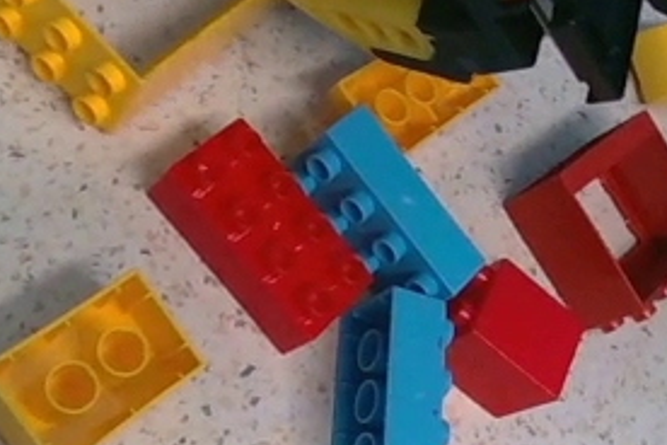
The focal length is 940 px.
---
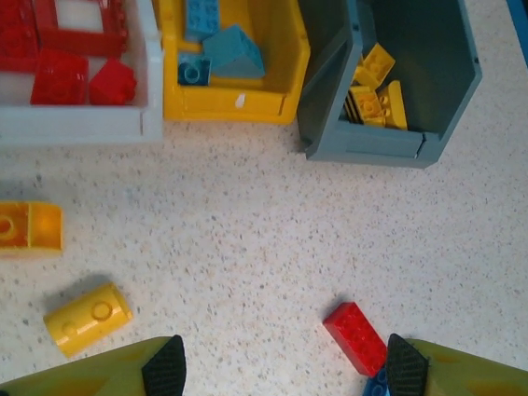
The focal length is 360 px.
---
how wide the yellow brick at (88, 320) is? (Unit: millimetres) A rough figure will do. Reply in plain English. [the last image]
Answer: The yellow brick at (88, 320) is roughly 31 mm across.
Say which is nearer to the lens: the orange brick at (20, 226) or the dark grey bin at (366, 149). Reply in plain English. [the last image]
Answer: Of the dark grey bin at (366, 149) and the orange brick at (20, 226), the one nearer the lens is the orange brick.
